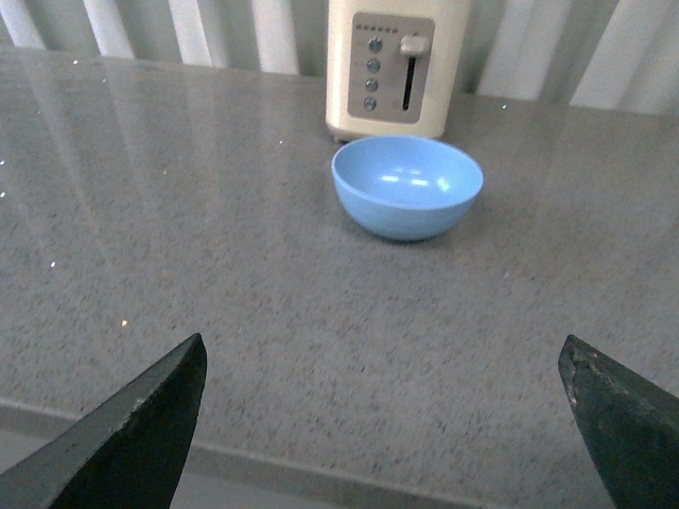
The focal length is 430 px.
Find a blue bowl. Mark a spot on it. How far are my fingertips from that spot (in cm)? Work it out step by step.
Where the fingertips would meet: pixel (376, 349), depth ~ 10.2 cm
Blue bowl: pixel (406, 188), depth ~ 43.4 cm
Forward = object depth - fingertip depth = 43.4 - 10.2 = 33.2 cm
Right of the fingertips ~ 6.0 cm
Down from the fingertips ~ -9.6 cm
Total distance = sqrt(forward**2 + right**2 + down**2) = sqrt(33.2**2 + 6.0**2 + (-9.6)**2) = 35.1 cm
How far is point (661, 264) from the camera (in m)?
0.372
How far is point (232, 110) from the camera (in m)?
0.623
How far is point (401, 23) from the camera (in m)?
0.421
